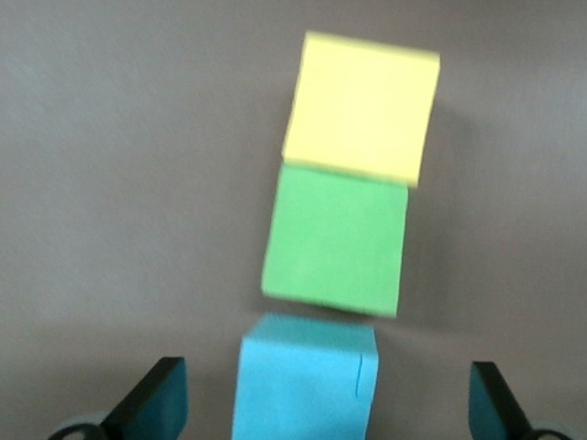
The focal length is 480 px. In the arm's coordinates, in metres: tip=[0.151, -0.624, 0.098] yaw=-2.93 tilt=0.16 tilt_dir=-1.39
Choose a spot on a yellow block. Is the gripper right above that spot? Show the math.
Yellow block: pixel (365, 92)
Going straight down, the gripper lands at: (334, 361)
Gap right in the image ≈ 0.014 m
Gap up in the image ≈ 0.115 m
Image right, in the arm's axes = (cos(yaw), sin(yaw)) = (cos(-2.93), sin(-2.93)) = (-0.978, -0.210)
Image up, in the arm's axes = (-sin(yaw), cos(yaw)) = (0.210, -0.978)
Move = gap right × image right + gap up × image up = 0.014 × (-0.978, -0.210) + 0.115 × (0.210, -0.978) = (0.010, -0.115) m
New position = tip + move = (0.151, -0.624) + (0.010, -0.115) = (0.161, -0.739) m
Length of the move = √(0.010² + (-0.115)²) = 0.115 m
Lined up (within 0.02 m)? 0.115 ≥ 0.02, so no
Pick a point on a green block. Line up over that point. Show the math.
Green block: pixel (335, 246)
Going straight down, the gripper lands at: (334, 361)
Gap right in the image ≈ 0.000 m
Gap up in the image ≈ 0.046 m
Image right, in the arm's axes = (cos(yaw), sin(yaw)) = (cos(-2.93), sin(-2.93)) = (-0.978, -0.210)
Image up, in the arm's axes = (-sin(yaw), cos(yaw)) = (0.210, -0.978)
Move = gap right × image right + gap up × image up = 0.000 × (-0.978, -0.210) + 0.046 × (0.210, -0.978) = (0.010, -0.045) m
New position = tip + move = (0.151, -0.624) + (0.010, -0.045) = (0.161, -0.669) m
Length of the move = √(0.010² + (-0.045)²) = 0.046 m
Already lined up (within 0.02 m)? 0.046 ≥ 0.02, so no
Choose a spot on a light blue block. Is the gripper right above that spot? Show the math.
Light blue block: pixel (307, 377)
Going straight down, the gripper lands at: (334, 361)
Gap right in the image ≈ -0.012 m
Gap up in the image ≈ -0.007 m
Image right, in the arm's axes = (cos(yaw), sin(yaw)) = (cos(-2.93), sin(-2.93)) = (-0.978, -0.210)
Image up, in the arm's axes = (-sin(yaw), cos(yaw)) = (0.210, -0.978)
Move = gap right × image right + gap up × image up = -0.012 × (-0.978, -0.210) + (-0.007) × (0.210, -0.978) = (0.010, 0.009) m
New position = tip + move = (0.151, -0.624) + (0.010, 0.009) = (0.161, -0.615) m
Length of the move = √(0.010² + 0.009²) = 0.013 m
Lined up (within 0.02 m)? 0.013 < 0.02, so yes
